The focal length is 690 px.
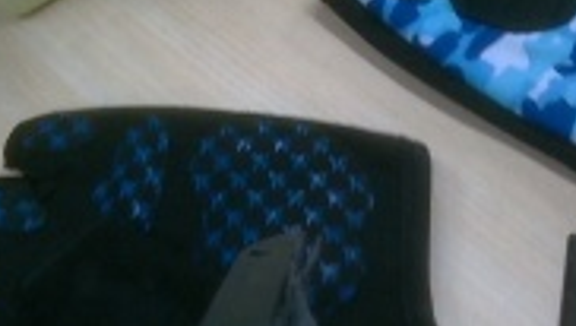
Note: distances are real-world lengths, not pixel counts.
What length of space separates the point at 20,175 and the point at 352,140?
8.4 centimetres

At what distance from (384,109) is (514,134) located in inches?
1.38

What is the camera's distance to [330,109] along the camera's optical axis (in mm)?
188

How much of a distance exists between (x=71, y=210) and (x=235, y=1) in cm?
8.5

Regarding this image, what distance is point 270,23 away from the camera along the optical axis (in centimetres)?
21.0

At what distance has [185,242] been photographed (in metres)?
0.15

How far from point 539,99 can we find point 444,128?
0.03 metres

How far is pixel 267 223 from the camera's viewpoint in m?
0.16

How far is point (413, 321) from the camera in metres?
0.14

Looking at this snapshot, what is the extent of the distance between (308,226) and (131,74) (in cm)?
8.1

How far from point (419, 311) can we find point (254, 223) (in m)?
0.04

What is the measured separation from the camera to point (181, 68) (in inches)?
8.04

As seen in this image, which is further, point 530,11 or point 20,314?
point 530,11

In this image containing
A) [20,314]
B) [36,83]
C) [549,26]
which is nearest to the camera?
[20,314]

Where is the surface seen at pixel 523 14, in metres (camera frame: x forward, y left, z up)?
(0.185, -0.064, 0.040)

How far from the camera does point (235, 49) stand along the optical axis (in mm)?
206

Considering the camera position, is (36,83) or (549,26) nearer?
(549,26)

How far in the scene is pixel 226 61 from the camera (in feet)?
0.67

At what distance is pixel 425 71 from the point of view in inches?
7.27

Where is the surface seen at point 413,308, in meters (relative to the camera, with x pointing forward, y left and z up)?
(0.140, -0.026, -0.031)

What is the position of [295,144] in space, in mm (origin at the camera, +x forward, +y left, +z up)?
(165, -2, 4)

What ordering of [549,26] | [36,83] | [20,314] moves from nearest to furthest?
[20,314], [549,26], [36,83]
